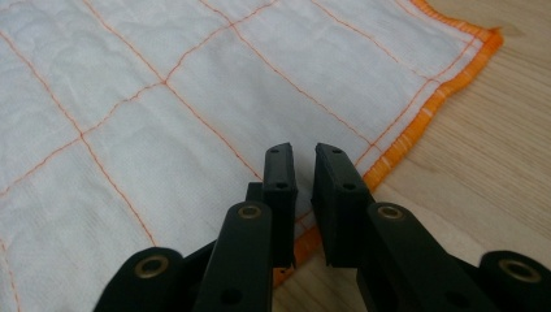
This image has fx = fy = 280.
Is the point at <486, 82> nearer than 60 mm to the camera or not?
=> no
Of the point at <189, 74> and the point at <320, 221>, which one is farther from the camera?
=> point at <189, 74>
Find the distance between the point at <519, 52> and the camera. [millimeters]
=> 139
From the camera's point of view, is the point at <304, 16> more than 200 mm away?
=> no
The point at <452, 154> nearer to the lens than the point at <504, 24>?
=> yes
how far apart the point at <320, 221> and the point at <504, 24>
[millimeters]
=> 151
